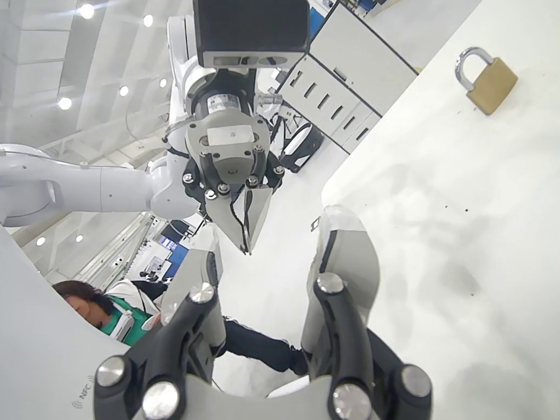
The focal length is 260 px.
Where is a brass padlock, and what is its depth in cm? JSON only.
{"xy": [488, 82], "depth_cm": 24.3}
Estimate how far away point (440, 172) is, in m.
0.275
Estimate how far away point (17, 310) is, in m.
0.297
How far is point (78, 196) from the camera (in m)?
0.469
